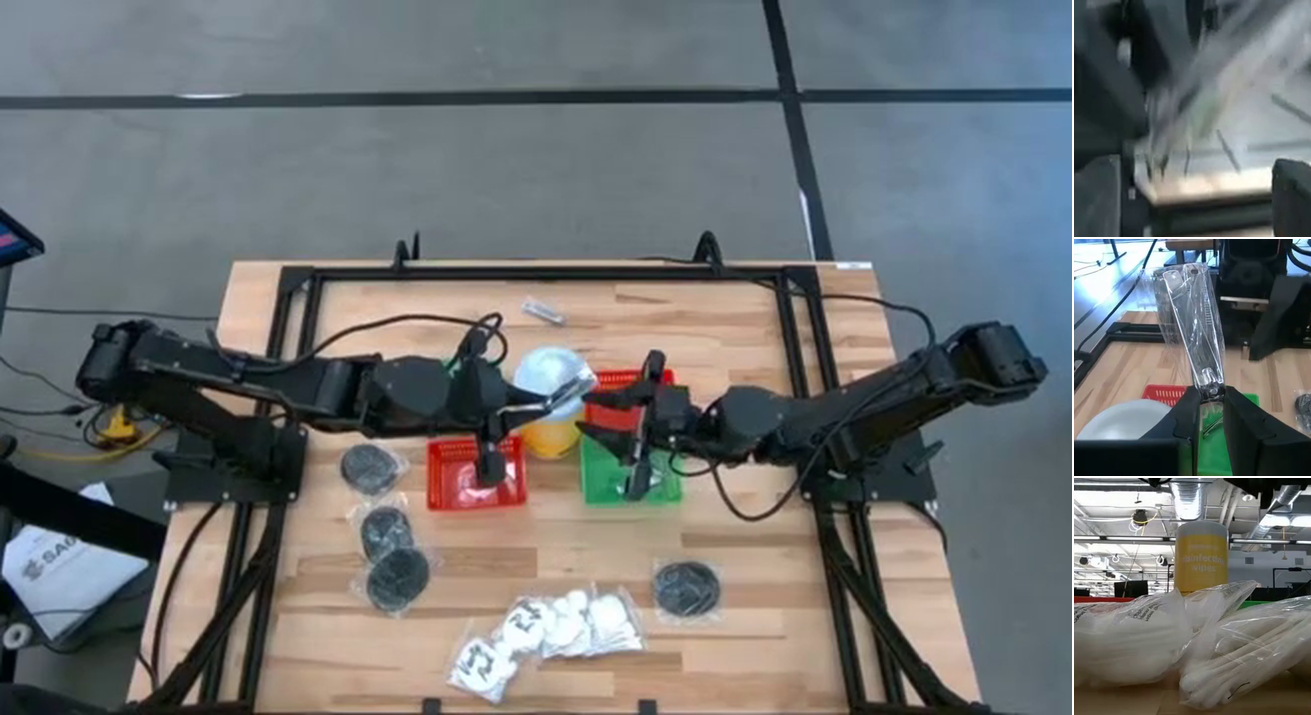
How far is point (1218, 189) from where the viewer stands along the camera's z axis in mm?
760

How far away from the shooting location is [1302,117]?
400.6cm

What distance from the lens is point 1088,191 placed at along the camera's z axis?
0.086 meters

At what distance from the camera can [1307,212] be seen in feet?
0.294

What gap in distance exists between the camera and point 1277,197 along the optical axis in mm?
103

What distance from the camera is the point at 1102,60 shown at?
15.3cm

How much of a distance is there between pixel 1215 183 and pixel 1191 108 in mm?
657

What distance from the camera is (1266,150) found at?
3.344 m

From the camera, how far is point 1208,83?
0.122 metres

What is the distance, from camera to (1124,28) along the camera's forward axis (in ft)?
0.642

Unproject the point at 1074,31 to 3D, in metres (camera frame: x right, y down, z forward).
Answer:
(-0.037, -0.027, 0.156)

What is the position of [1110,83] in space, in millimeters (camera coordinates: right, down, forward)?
(-24, -10, 147)

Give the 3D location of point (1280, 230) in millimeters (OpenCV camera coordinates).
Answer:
(17, 21, 101)

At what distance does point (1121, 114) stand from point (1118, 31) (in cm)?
7.1
